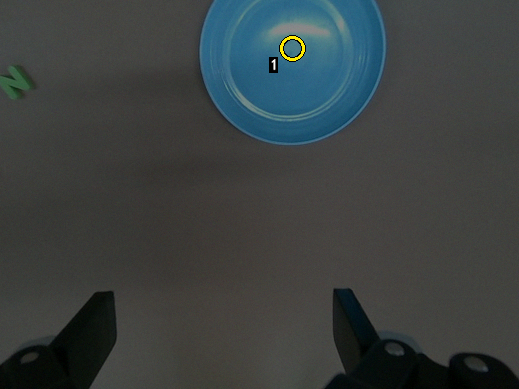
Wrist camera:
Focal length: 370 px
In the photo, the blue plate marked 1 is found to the right of the gripper.
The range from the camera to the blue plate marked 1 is 406 mm.
